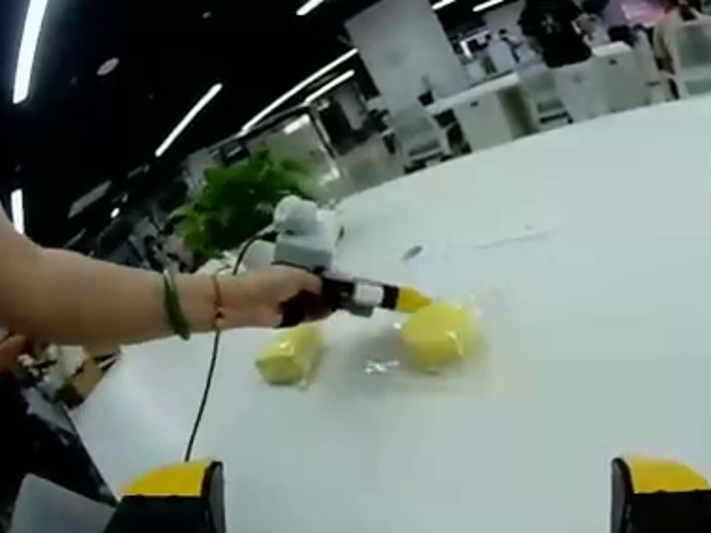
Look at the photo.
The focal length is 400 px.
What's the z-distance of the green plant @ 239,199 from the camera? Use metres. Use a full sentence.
From the viewpoint of this photo, the green plant @ 239,199 is 0.903 metres away.
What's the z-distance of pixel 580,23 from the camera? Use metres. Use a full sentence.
From the viewpoint of this photo, pixel 580,23 is 1.984 metres away.
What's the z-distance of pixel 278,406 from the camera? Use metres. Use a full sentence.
From the viewpoint of this photo, pixel 278,406 is 0.486 metres away.
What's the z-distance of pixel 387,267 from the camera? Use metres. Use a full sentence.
From the viewpoint of this photo, pixel 387,267 is 0.685 metres away.
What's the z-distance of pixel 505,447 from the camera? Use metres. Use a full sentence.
From the viewpoint of this photo, pixel 505,447 is 0.258 metres away.
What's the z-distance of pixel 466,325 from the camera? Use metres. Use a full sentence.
From the viewpoint of this photo, pixel 466,325 is 0.374 metres away.
